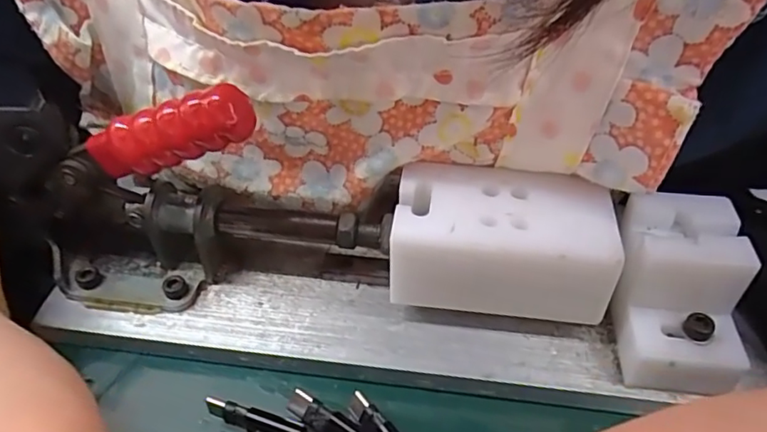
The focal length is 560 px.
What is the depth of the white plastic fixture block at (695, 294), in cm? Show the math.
Endpoints: (684, 194), (684, 392)
True size ≈ 6.6 cm
Apparent size = 392 − 194 = 198 px
Depth = focal length × true size / apparent size = 560 × 6.6 / 198 = 18.7 cm
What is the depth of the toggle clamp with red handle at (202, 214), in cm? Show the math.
Endpoints: (70, 296), (391, 213)
True size ≈ 11.6 cm
Apparent size = √((391 − 70)² + (296 − 213)²) = 332 px
Depth = focal length × true size / apparent size = 560 × 11.6 / 332 = 19.6 cm
